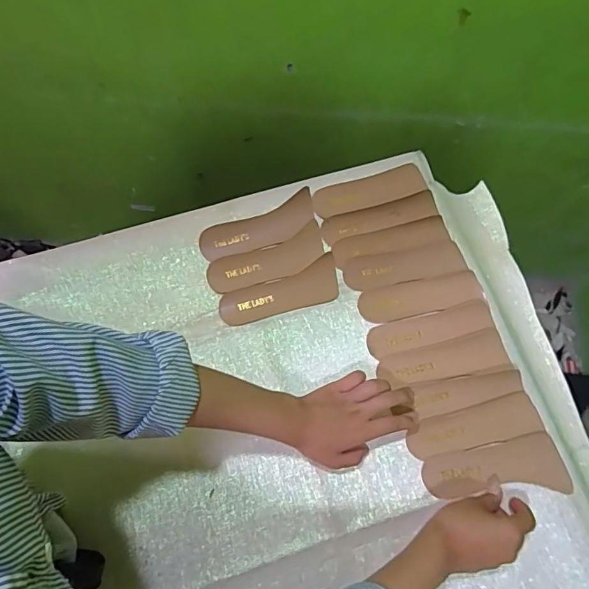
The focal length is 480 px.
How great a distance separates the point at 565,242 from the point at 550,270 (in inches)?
5.60

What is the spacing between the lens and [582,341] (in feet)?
4.451

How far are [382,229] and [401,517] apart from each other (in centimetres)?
33.8

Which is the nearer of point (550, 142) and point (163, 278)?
point (163, 278)

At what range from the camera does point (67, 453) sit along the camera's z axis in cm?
51.7

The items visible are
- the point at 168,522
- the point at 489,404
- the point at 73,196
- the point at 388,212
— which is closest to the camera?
the point at 168,522

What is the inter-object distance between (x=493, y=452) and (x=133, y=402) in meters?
0.404

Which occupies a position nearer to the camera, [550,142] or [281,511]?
[281,511]

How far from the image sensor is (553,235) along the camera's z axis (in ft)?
3.912

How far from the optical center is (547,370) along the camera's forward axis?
63.0cm

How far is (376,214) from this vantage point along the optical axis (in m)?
0.627

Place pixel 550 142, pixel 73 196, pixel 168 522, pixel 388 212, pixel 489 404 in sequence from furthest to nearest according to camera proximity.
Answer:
pixel 73 196 > pixel 550 142 > pixel 388 212 > pixel 489 404 > pixel 168 522

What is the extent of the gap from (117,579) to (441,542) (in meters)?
0.325

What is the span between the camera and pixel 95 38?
757 mm

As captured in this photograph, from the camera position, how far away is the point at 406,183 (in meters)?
0.630

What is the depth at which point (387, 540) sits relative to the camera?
50.9cm

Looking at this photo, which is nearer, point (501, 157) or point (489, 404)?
point (489, 404)

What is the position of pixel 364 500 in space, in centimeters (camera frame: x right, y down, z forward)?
(7.4, 22.4, 52.4)

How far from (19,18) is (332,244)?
0.597 metres

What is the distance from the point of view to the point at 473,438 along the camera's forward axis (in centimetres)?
55.7

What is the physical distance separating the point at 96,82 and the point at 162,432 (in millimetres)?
698

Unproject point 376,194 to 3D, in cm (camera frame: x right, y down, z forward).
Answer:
(10.2, -12.7, 63.0)

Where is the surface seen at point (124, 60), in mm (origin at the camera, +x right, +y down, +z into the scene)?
(-286, -390, 795)
